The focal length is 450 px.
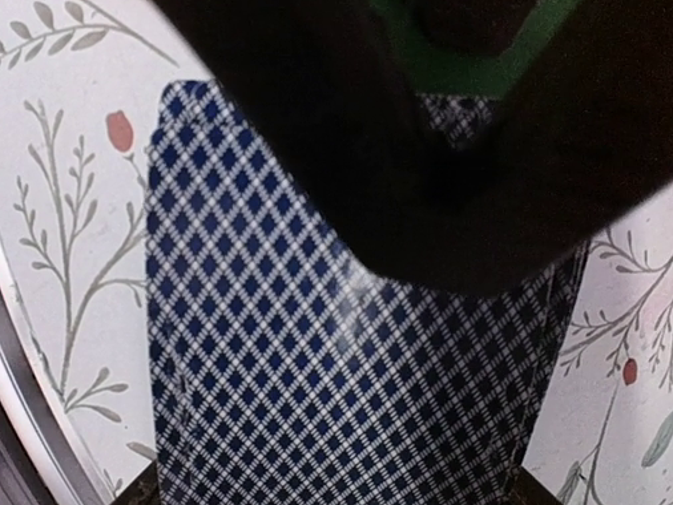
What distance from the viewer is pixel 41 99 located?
7.7 centimetres

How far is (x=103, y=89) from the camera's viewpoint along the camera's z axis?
3.10 inches

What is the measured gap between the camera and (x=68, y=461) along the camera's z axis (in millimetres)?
113

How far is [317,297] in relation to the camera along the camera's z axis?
0.212 ft

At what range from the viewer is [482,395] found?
0.068 metres

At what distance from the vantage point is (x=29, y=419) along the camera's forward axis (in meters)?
0.108

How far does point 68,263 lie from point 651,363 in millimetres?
148

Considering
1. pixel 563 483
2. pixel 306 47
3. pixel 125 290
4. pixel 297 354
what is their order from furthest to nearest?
pixel 563 483 → pixel 125 290 → pixel 297 354 → pixel 306 47

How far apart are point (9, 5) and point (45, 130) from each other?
0.107 ft

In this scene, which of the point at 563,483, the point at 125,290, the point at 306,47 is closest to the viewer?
the point at 306,47

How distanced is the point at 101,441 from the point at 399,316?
79mm

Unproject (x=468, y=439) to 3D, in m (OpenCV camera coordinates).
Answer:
(0.022, 0.031, 0.069)

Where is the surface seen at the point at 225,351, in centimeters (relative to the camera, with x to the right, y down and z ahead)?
(-1.7, 1.5, 6.5)

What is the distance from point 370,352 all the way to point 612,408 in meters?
0.085

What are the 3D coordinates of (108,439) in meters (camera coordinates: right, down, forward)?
(-0.054, 0.045, 0.092)

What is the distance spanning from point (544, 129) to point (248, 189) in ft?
0.142

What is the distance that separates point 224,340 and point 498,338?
41 mm

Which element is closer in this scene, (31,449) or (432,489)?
(432,489)

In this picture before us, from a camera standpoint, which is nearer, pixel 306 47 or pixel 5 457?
pixel 306 47

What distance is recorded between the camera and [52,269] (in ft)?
0.276

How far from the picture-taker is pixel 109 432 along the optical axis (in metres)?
0.092

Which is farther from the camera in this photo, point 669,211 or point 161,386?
point 669,211

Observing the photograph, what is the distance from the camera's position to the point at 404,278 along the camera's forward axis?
0.149ft
